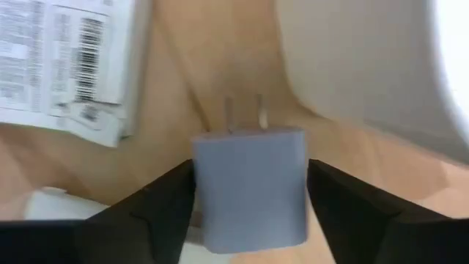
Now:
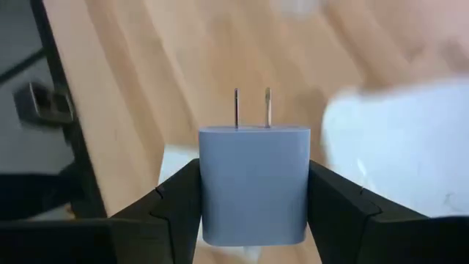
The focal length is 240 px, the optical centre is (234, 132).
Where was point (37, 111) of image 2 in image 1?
out of view
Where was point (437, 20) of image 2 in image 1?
out of view
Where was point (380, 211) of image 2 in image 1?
on the gripper
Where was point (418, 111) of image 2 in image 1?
out of view
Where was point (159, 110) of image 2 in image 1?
out of view
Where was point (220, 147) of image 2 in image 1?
moved
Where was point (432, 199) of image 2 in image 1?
out of view
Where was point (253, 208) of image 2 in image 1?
moved
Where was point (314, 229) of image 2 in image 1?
on the gripper
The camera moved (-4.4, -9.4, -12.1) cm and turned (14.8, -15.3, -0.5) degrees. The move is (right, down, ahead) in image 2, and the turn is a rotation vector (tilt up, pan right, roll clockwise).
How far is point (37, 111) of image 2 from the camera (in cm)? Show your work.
Same point in image 1: out of view, so can't triangulate
Depth by eye ≈ 25.6 cm
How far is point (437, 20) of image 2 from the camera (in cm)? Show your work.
Same point in image 1: out of view, so can't triangulate
Depth by eye ≈ 23.1 cm
